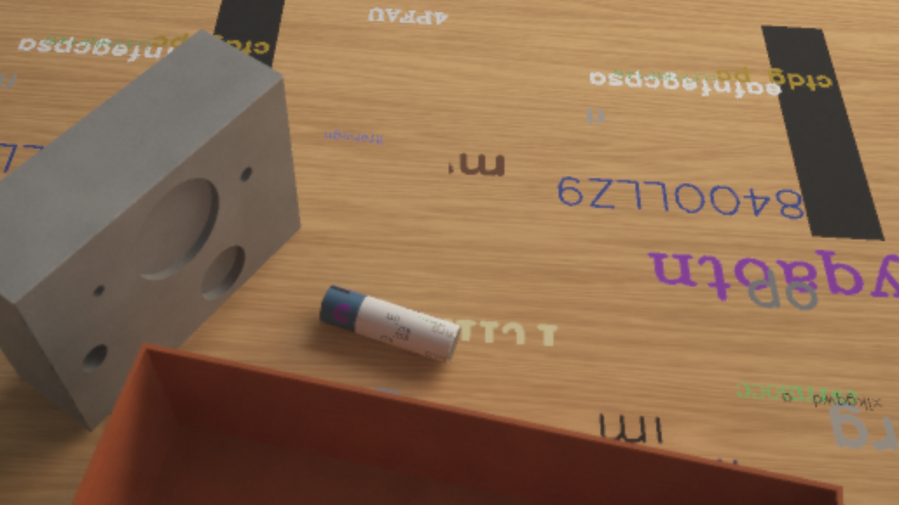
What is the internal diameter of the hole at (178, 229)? 3.7 centimeters
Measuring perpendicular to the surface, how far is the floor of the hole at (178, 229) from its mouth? 0.3 centimeters
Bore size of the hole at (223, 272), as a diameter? 2.3 centimeters
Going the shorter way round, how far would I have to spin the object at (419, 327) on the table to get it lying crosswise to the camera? 19 deg
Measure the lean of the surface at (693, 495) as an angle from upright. 0 deg
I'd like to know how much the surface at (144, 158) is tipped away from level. 0 deg
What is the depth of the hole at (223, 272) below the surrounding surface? 0.4 centimeters
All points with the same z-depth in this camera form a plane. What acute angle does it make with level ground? 36 deg
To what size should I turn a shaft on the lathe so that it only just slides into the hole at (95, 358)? 1.0 centimeters
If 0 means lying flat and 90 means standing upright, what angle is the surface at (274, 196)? 90 deg
